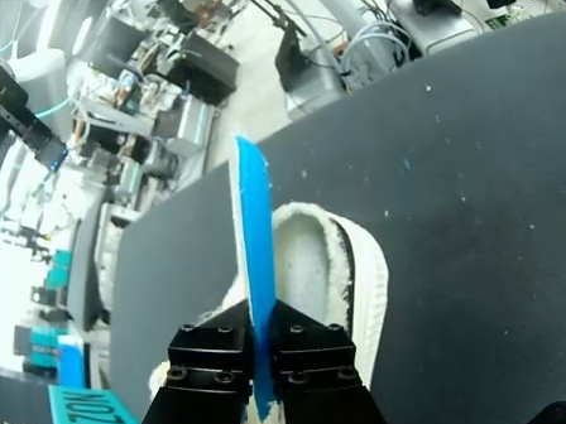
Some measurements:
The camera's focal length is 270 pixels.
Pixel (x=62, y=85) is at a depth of 11.1 in.
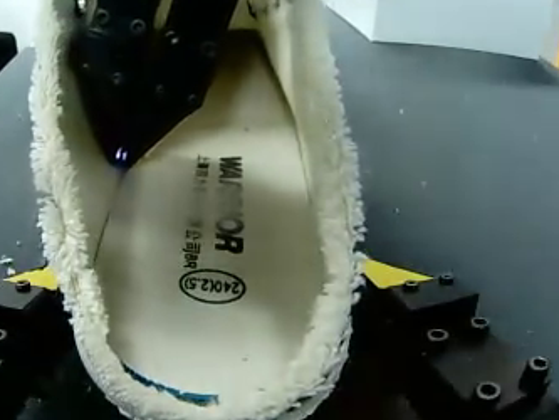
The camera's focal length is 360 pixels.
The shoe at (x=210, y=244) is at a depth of 4.2 in.
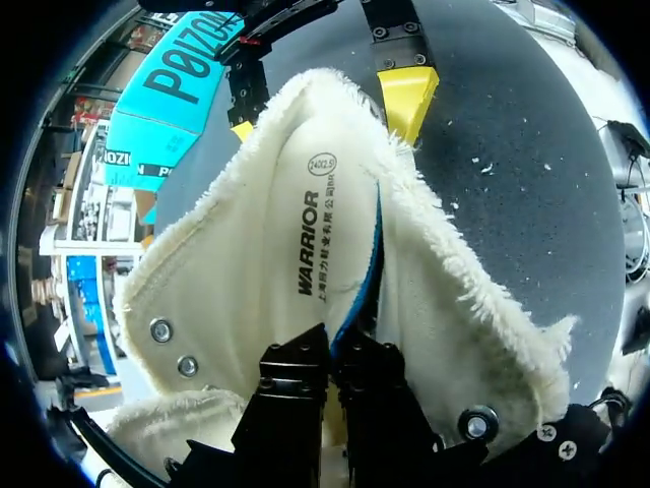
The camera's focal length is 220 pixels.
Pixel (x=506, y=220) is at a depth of 3.0 in.
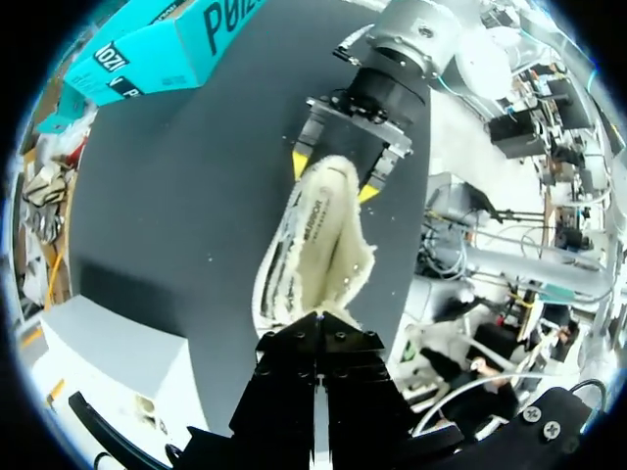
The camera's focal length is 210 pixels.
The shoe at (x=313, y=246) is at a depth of 10.4 in.
